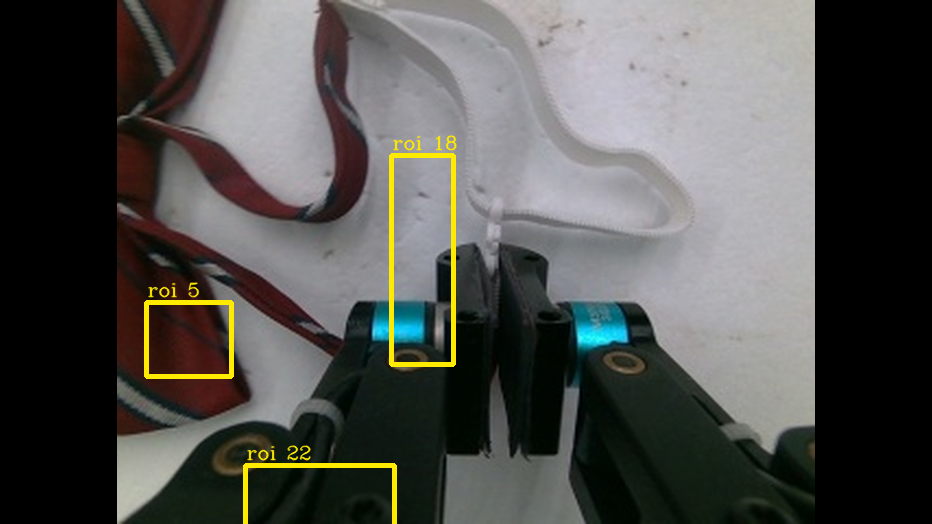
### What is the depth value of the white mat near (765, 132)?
about 11.0 cm

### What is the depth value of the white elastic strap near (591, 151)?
about 11.4 cm

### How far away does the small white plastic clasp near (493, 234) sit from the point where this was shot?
about 10.5 cm

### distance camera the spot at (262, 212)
about 11.4 cm

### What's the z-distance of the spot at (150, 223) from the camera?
about 11.4 cm

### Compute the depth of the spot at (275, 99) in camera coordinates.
about 12.4 cm

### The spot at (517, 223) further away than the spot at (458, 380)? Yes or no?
yes

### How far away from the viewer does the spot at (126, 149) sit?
about 11.3 cm

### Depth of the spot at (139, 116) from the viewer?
about 11.4 cm

